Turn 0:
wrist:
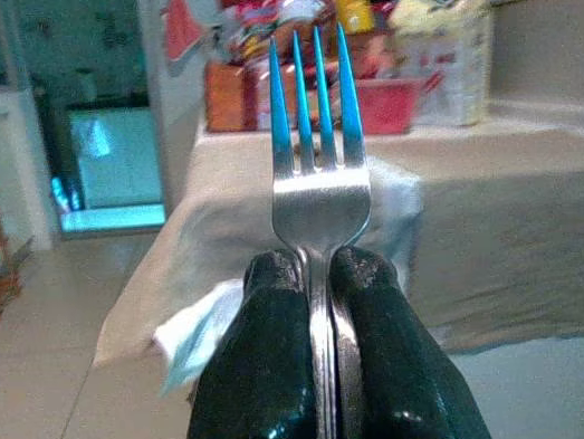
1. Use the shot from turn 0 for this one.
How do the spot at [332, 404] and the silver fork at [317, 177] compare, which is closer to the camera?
spot at [332, 404]
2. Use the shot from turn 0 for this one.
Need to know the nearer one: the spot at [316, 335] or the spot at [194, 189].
spot at [316, 335]
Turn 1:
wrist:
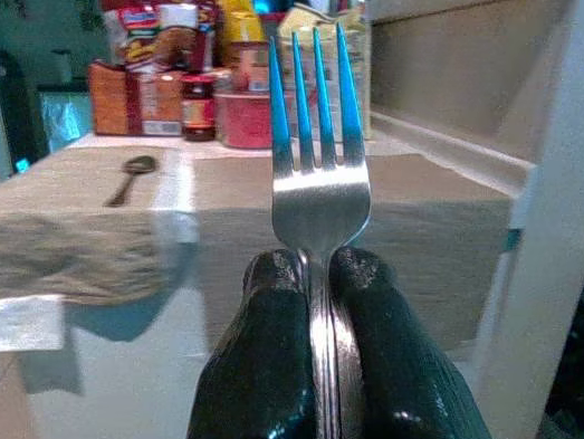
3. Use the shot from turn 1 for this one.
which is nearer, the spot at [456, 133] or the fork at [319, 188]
fork at [319, 188]
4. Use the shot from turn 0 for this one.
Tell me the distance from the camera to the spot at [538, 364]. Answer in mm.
563
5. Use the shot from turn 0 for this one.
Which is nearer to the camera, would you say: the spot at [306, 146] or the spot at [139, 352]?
spot at [306, 146]
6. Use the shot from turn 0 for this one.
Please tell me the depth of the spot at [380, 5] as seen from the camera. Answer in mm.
856
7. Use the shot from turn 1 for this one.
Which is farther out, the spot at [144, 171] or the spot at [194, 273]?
spot at [144, 171]
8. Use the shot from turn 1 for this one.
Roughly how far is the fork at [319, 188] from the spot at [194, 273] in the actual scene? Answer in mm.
364
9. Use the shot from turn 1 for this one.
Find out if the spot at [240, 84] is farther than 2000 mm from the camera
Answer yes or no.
no
